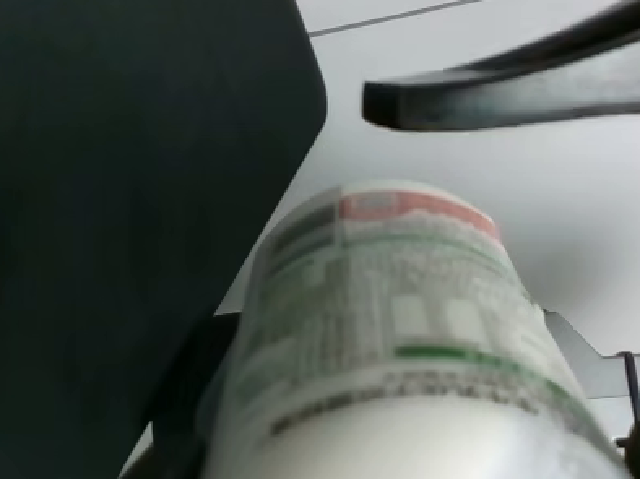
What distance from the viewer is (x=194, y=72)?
0.459 metres

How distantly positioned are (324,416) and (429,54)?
469mm

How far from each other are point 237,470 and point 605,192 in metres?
0.505

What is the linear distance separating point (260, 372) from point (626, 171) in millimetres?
485

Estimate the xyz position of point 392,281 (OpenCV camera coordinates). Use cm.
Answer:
(0.9, 0.5, 12.6)

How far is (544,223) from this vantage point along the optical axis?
0.593 metres

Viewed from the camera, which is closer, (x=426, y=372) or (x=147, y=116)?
(x=426, y=372)

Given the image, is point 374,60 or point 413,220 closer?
point 413,220

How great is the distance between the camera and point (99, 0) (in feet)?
1.335

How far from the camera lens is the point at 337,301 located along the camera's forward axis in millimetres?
123

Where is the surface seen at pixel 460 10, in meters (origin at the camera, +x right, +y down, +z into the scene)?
(0.076, -0.124, 0.532)

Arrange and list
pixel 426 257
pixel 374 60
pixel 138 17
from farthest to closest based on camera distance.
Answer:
pixel 374 60
pixel 138 17
pixel 426 257

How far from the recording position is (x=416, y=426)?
9.5cm

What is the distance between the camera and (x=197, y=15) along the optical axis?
46.3 cm

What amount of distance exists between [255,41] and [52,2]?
14.0 centimetres

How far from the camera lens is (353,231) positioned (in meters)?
0.143

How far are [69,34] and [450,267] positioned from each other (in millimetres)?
297

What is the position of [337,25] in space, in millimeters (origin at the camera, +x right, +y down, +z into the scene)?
(10, -119, 551)

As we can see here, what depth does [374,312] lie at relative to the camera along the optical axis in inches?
4.62

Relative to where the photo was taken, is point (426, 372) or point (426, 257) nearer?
point (426, 372)

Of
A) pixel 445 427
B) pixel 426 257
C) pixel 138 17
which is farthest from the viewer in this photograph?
pixel 138 17

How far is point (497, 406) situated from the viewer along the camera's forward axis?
0.326 feet
